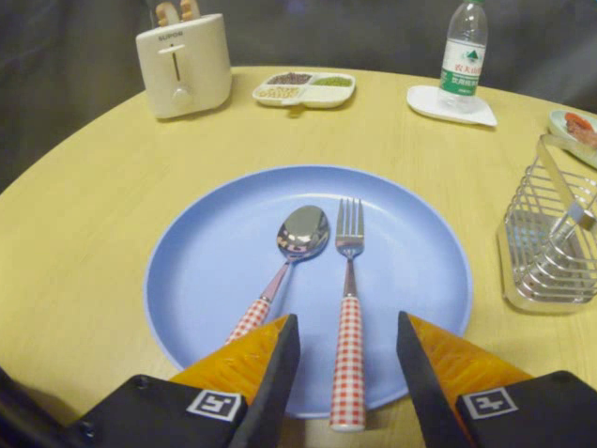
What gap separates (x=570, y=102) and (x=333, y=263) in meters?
0.76

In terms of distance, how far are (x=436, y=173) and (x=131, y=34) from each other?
968mm

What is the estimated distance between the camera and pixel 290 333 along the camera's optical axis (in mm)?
134

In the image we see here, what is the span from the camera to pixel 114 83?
0.74 metres

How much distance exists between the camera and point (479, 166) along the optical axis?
0.968 feet

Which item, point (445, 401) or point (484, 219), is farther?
point (484, 219)

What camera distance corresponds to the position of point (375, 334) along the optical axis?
0.17m

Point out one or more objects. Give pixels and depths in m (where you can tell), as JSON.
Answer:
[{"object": "blue plate", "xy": [219, 262], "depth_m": 0.221}, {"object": "cream toaster", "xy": [183, 63], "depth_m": 0.360}, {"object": "water bottle", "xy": [465, 51]}, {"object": "spoon", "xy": [289, 257], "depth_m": 0.219}, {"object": "divided snack dish", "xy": [303, 89], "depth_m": 0.441}, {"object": "fork", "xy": [348, 300]}]

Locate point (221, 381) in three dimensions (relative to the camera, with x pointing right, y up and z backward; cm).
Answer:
(-3.0, -6.3, -9.3)

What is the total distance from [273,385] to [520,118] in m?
0.54

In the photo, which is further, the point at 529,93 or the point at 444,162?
the point at 529,93

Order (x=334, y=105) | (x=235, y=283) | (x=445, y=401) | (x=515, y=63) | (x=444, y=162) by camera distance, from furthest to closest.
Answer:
(x=515, y=63) → (x=334, y=105) → (x=444, y=162) → (x=235, y=283) → (x=445, y=401)

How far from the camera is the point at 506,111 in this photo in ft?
1.33

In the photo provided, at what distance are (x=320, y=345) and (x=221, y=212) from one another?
14.2 cm

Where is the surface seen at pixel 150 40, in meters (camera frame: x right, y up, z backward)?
(-0.228, 0.281, -0.323)

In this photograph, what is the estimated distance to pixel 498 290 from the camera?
186mm

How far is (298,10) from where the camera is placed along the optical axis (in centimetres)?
55.8

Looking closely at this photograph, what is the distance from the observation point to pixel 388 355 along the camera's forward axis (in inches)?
6.14
